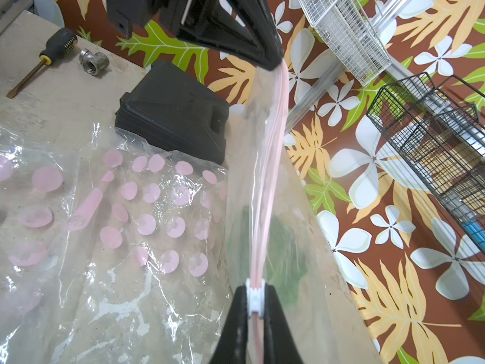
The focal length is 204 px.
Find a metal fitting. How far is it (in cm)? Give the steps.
Location: (93, 61)
Endpoints: (89, 73), (97, 52)
Size in pixels = √((97 − 89)² + (73 − 52)²) = 22 px
Real size ≈ 4.0 cm
Distance from the camera = focal length × real size / size in pixels = 204 × 4.0 / 22 = 37.1 cm
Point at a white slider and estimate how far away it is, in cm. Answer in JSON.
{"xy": [255, 295], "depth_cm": 9.1}
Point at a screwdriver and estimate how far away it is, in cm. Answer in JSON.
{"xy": [43, 58], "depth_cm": 33.3}
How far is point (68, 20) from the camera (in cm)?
44.3
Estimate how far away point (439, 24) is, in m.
0.509
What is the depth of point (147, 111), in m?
0.337
